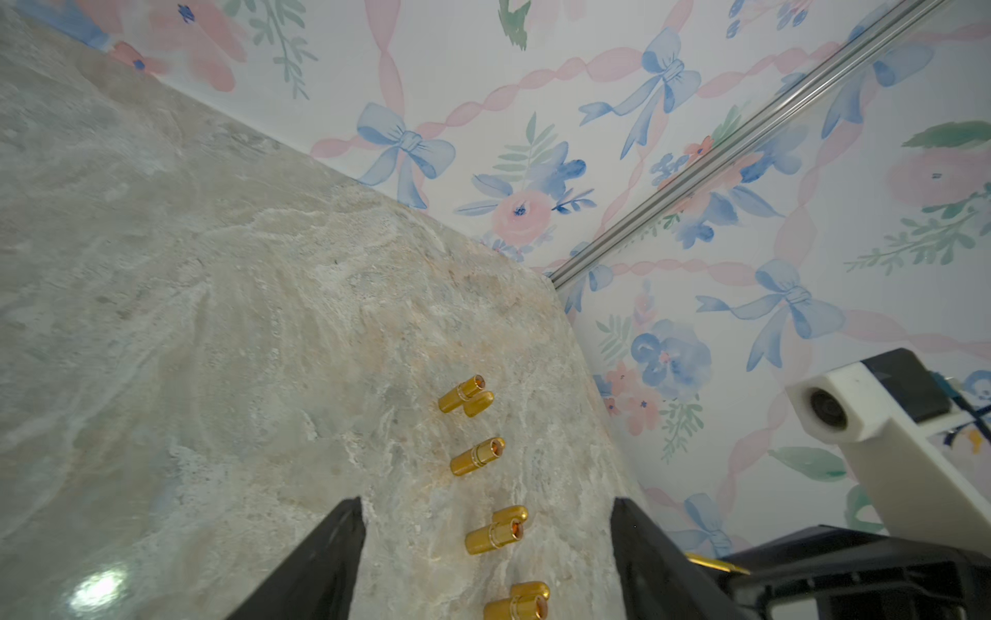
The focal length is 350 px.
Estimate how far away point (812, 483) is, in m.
0.534
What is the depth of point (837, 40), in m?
0.562
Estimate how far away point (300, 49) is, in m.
0.370
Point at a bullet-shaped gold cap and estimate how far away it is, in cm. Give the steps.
Pixel: (476, 457)
Edge pixels: (452, 471), (504, 441)
Size in the image = sqrt((504 - 452)**2 + (471 - 441)**2) = 60 px
True size ~ 6.4 cm
Depth = focal length * true size / size in the image = 350 * 6.4 / 60 = 37.3 cm
